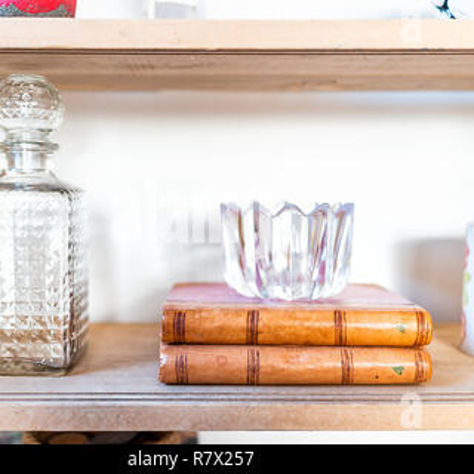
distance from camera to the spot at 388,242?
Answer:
about 703 millimeters
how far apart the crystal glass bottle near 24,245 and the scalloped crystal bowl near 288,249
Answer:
about 214 millimeters
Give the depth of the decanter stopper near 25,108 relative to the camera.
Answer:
about 570 millimeters
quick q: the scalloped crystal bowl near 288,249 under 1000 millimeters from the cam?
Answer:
yes
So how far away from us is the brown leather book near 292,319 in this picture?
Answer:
about 527 millimeters
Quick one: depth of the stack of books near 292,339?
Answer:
about 526 millimeters
